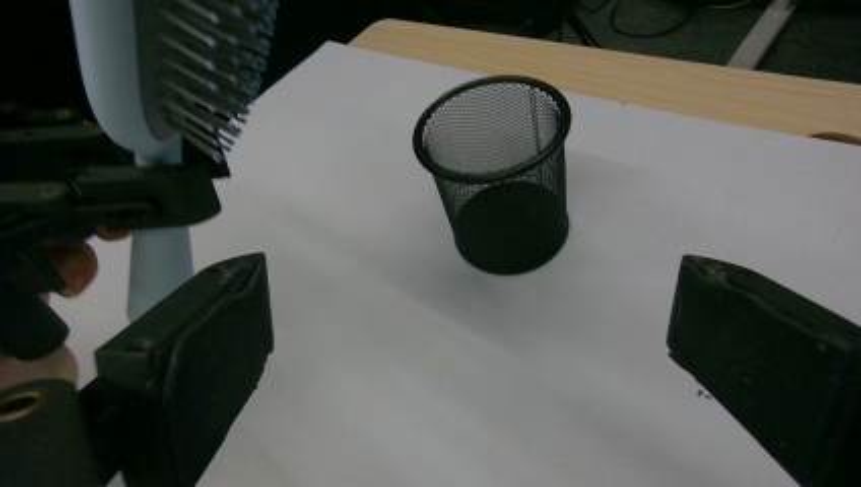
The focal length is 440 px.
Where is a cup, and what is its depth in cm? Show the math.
Pixel: (492, 130)
Endpoints: (491, 78), (491, 272)
Size in pixels = 272 - 78 = 194 px
Physical size ~ 12.6 cm
Distance = focal length * physical size / size in pixels = 440 * 12.6 / 194 = 28.6 cm
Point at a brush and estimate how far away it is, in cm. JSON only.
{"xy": [171, 53], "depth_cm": 11.9}
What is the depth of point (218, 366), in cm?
6.6
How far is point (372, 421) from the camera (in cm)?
26.7
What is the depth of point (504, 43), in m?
0.512
